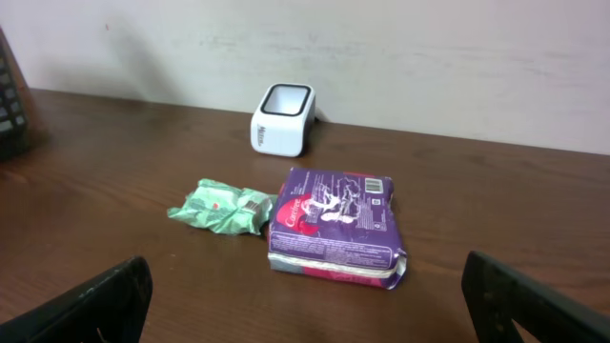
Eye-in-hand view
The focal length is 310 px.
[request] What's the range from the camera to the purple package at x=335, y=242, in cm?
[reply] 26.8 centimeters
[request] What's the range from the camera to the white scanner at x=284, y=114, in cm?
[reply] 48.7 centimeters
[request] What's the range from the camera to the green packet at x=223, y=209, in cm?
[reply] 33.9 centimeters
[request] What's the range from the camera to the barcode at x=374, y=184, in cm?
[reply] 33.7 centimeters
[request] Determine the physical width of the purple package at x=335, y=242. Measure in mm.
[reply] 114 millimeters
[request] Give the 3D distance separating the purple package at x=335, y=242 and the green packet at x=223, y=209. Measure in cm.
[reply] 13.7 centimeters
